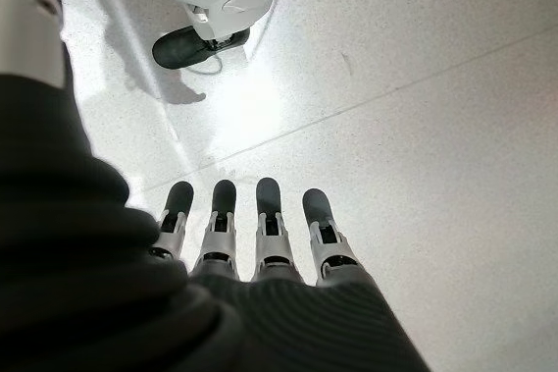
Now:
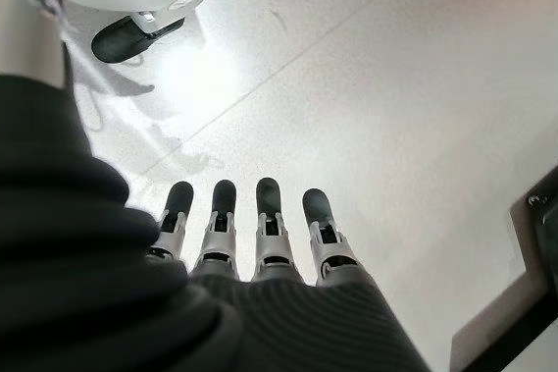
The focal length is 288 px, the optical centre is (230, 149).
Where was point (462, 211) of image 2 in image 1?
[509, 332]
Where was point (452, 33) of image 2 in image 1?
[541, 125]
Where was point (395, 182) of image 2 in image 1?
[438, 275]
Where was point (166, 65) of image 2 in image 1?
[217, 80]
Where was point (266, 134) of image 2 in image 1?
[302, 179]
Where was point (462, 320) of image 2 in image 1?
out of view
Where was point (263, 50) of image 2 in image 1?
[322, 90]
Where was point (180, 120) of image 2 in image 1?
[216, 139]
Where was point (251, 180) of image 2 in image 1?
hidden
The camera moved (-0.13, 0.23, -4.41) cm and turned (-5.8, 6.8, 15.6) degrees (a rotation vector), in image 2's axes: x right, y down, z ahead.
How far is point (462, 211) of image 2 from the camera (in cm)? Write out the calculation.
Same point in image 1: (509, 332)
Lens distortion: too large to triangulate
Depth by eye ≈ 73.9 cm
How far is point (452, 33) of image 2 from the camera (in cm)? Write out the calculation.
Same point in image 1: (541, 125)
Lens distortion: too large to triangulate
Depth by eye ≈ 64.8 cm
